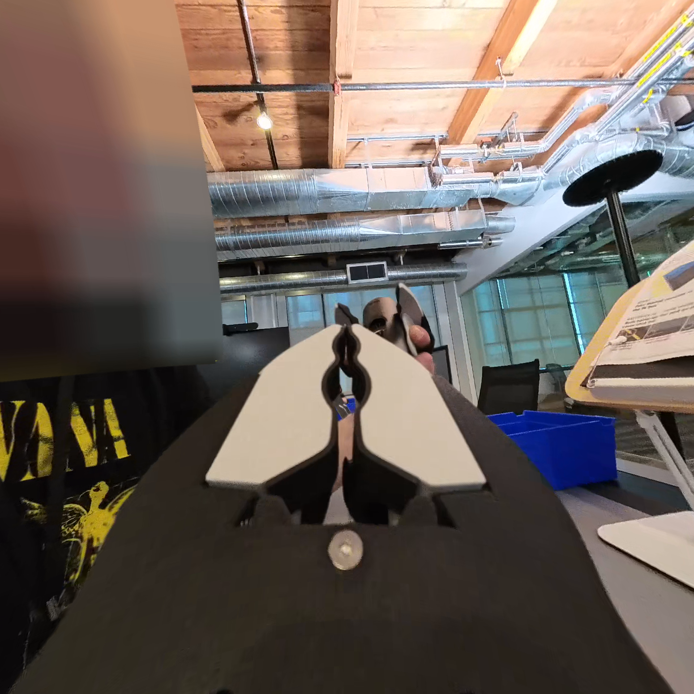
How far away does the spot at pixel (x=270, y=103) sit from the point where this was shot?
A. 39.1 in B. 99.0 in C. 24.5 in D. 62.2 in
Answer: B
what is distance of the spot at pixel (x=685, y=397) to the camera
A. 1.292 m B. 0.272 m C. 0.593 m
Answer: B
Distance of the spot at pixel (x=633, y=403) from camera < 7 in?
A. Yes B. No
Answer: B
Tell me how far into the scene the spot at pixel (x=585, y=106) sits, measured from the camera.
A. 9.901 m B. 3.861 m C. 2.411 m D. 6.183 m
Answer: C
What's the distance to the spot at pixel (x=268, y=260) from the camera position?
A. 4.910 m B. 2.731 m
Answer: A
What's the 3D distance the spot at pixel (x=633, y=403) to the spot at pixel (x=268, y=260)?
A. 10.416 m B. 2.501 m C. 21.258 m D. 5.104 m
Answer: D
